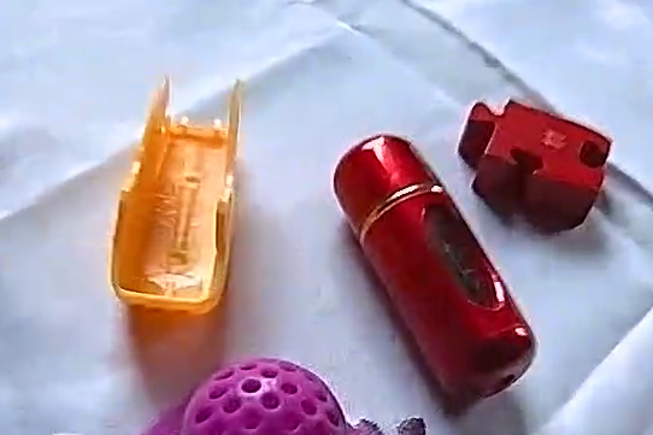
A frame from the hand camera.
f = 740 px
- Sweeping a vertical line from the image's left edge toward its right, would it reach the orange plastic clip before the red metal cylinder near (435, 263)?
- Yes.
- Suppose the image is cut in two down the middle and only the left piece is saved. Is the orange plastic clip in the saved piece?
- Yes.
